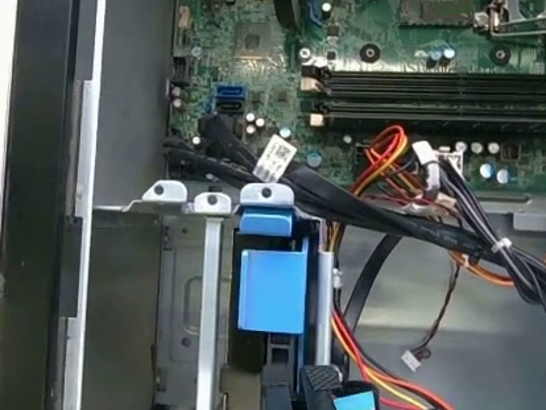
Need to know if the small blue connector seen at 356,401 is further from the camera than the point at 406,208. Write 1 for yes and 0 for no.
0
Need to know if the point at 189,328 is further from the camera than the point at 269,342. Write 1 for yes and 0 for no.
1
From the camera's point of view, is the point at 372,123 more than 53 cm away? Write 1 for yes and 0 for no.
0
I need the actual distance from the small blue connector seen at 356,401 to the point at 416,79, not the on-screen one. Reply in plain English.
Approximately 19.4 cm.
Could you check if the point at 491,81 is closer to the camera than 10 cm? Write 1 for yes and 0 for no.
0
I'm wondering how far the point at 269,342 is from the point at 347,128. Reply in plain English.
Somewhere around 16.3 cm.
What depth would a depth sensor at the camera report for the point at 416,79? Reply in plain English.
It's 29.8 cm away.
